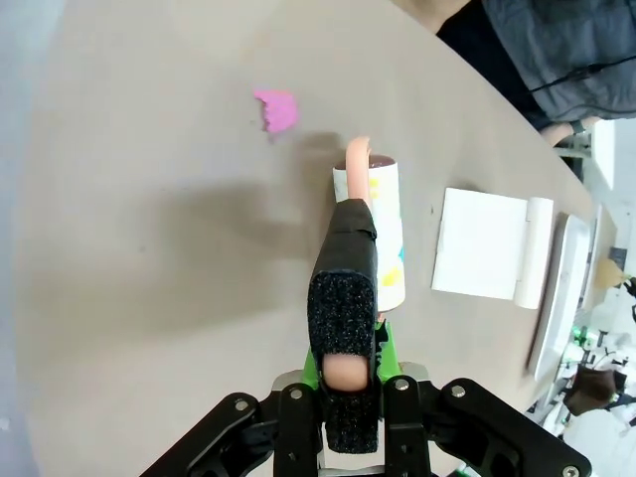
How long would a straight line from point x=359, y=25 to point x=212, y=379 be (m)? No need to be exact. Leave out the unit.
0.28
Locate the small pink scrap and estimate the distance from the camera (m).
x=277, y=110, 0.21 m
